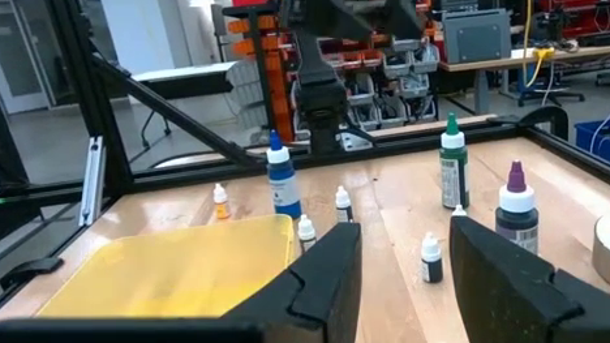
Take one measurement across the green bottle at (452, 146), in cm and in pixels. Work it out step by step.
Real size ≈ 11.7 cm
Edges: (451, 112), (455, 206)
Size in pixels = sqrt((455 - 451)^2 + (206 - 112)^2) = 94 px
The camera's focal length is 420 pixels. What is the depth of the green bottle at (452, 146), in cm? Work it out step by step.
Distance from the camera = focal length * real size / size in pixels = 420 * 11.7 / 94 = 52.3 cm
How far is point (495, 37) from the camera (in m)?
2.28
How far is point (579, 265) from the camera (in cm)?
39.1
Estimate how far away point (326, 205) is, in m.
0.59
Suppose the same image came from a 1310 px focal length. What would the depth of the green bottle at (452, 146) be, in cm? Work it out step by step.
Distance from the camera = focal length * real size / size in pixels = 1310 * 11.7 / 94 = 163.1 cm
